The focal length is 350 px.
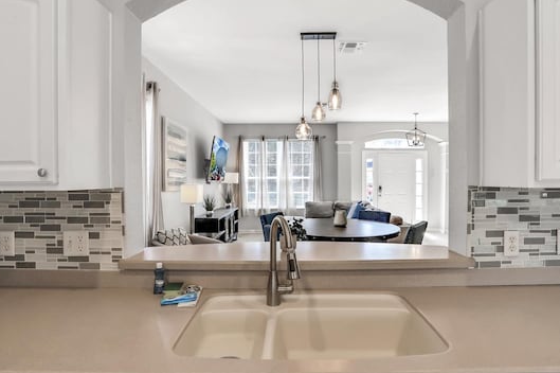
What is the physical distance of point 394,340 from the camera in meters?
1.33

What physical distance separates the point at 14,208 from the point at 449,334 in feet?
5.68

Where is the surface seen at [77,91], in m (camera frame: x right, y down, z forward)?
(-0.69, -0.33, 1.22)

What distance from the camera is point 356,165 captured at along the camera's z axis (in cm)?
767

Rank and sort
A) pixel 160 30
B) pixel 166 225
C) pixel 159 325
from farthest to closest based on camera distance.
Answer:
pixel 166 225 → pixel 160 30 → pixel 159 325

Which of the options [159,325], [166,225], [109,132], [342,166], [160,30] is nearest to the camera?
[159,325]

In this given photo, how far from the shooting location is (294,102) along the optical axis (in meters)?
5.78

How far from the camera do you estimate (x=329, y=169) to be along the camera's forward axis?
25.8ft

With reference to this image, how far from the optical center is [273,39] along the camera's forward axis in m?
3.25

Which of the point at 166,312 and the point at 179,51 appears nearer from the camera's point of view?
the point at 166,312

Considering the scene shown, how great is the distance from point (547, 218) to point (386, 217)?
11.3ft

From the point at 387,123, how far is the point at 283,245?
270 inches

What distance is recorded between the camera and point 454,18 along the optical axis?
1.51 m

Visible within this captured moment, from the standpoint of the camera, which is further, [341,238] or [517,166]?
[341,238]

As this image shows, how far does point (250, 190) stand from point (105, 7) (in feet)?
21.4

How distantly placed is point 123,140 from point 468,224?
4.91 feet

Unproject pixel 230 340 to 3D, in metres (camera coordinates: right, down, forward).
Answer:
(-0.18, 0.57, 1.32)

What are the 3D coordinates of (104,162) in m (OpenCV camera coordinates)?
(-0.69, -0.09, 1.40)

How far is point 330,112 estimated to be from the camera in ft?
21.8

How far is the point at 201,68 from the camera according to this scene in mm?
4088

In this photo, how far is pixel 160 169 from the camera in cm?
407

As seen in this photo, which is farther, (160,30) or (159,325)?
(160,30)

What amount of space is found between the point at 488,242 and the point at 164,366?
1328mm
